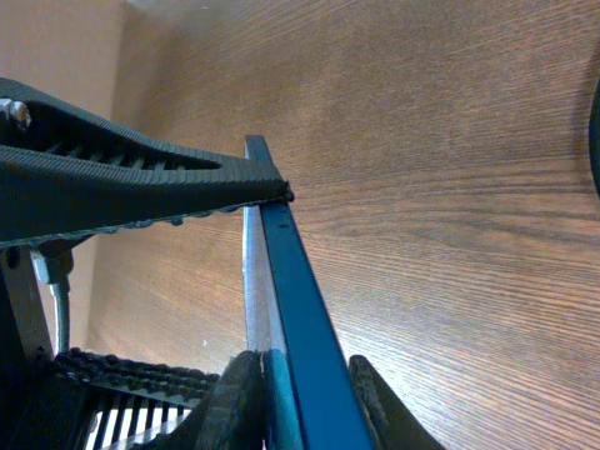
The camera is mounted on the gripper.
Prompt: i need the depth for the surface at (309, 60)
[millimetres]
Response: Roughly 334mm.

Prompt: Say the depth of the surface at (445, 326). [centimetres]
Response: Roughly 21.7cm.

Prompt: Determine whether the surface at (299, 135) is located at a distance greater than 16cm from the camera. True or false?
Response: True.

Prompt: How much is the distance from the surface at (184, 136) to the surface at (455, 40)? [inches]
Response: Roughly 14.6in.

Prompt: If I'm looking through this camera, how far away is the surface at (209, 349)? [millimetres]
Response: Roughly 408mm.

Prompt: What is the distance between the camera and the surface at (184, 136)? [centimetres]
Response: Roughly 51.6cm.

